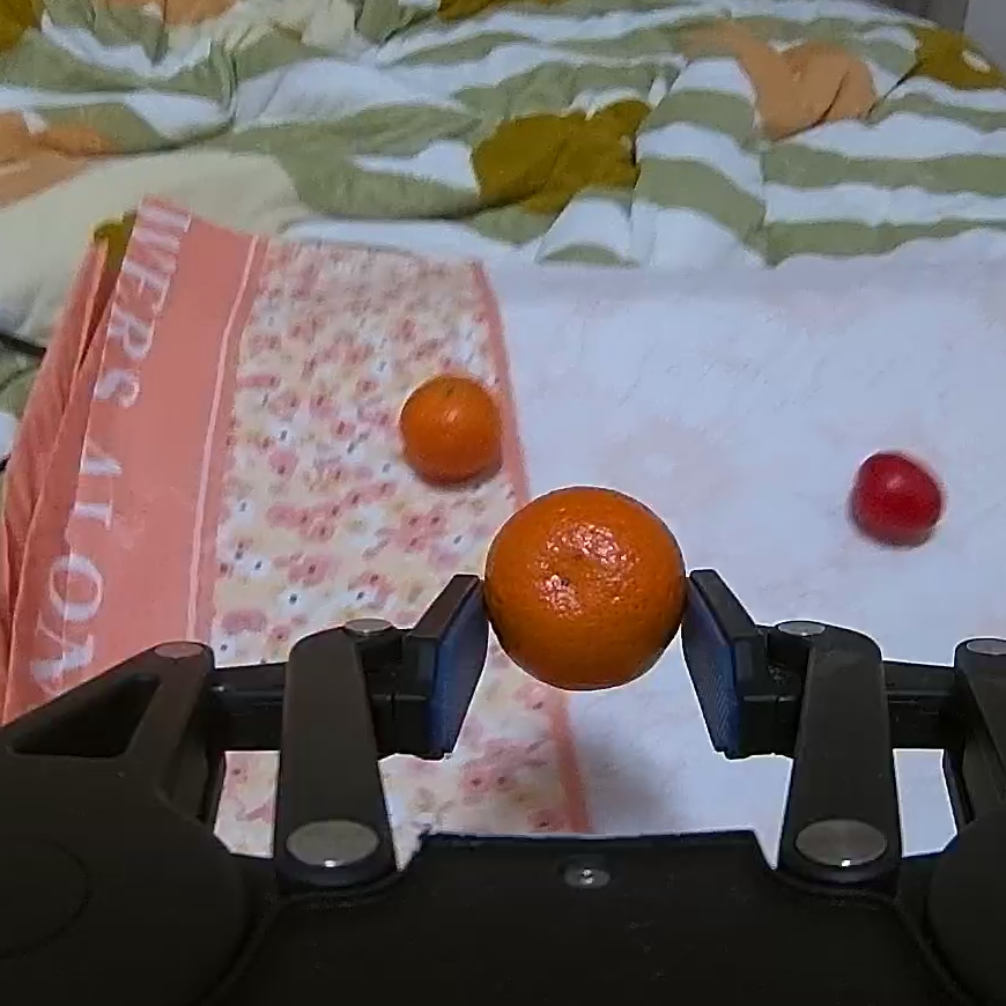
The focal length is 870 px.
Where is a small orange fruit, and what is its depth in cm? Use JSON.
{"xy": [584, 576], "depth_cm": 13.9}
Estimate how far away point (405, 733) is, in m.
0.103
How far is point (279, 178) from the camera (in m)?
0.675
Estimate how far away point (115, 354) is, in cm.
31.3
